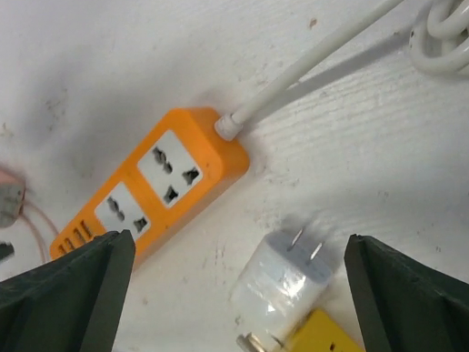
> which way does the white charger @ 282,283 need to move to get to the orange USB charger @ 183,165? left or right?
left
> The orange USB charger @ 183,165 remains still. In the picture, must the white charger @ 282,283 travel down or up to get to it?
up
